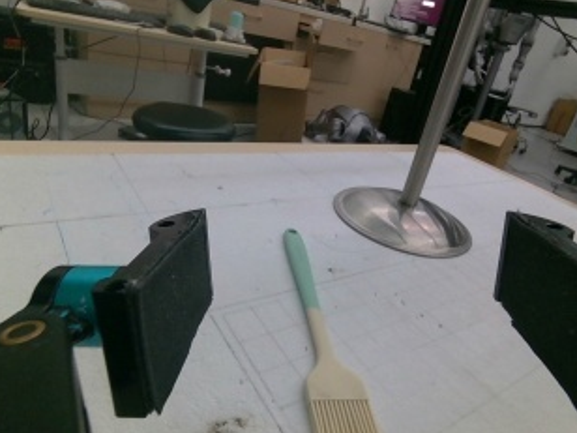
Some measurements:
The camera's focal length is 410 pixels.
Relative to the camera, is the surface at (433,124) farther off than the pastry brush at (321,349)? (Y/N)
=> Y
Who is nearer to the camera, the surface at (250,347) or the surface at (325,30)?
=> the surface at (250,347)
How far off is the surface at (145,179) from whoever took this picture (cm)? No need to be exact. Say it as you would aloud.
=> forty centimetres
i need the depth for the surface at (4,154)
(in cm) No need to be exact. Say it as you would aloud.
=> thirty-nine centimetres
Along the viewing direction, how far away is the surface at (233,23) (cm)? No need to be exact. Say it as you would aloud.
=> one hundred seventy-four centimetres
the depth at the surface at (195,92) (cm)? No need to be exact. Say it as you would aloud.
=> two hundred seven centimetres
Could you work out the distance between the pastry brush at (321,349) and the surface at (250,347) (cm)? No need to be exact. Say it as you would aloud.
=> four centimetres
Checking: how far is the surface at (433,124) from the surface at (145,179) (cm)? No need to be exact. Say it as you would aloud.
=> twenty-eight centimetres
